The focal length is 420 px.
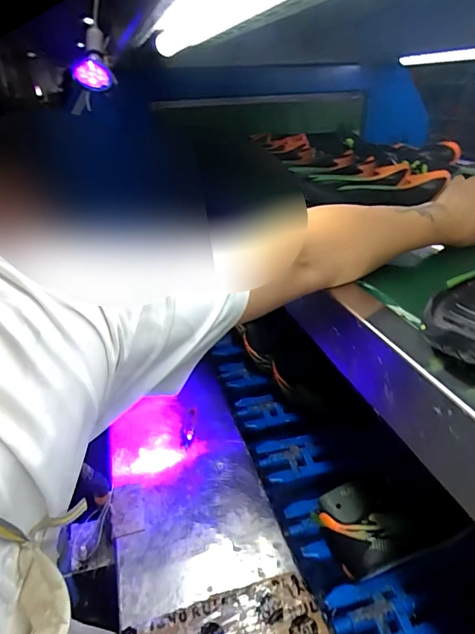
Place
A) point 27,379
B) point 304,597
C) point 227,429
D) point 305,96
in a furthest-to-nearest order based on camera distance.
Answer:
point 305,96 → point 227,429 → point 304,597 → point 27,379

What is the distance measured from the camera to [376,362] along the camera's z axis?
37.4cm

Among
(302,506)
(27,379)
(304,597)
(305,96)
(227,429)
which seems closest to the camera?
(27,379)

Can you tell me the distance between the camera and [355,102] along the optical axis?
1.489 metres

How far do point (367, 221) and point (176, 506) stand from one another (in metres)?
0.503

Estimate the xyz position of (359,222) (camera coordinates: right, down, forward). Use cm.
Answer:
(13.3, -10.3, 45.4)

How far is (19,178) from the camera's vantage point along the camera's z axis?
36.18 inches

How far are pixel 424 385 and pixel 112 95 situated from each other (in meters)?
0.977

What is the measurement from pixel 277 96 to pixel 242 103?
0.436 ft

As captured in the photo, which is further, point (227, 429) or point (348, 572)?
point (227, 429)

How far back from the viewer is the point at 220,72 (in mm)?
1239

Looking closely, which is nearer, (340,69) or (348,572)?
(348,572)

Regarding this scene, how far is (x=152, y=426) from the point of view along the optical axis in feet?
2.616

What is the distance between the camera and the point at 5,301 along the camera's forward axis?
0.764 feet

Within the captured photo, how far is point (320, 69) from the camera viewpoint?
1.329m

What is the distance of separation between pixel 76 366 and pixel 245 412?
665mm

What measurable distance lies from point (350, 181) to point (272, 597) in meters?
0.697

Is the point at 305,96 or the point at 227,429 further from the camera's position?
the point at 305,96

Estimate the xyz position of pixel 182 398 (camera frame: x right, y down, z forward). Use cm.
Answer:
(-11.3, 16.8, 86.0)

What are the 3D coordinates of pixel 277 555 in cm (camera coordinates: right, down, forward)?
(5.5, 33.0, 58.0)

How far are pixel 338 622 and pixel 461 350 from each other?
0.439 m

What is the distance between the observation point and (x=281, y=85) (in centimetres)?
139.2

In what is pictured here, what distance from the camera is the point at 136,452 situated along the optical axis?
74.8cm
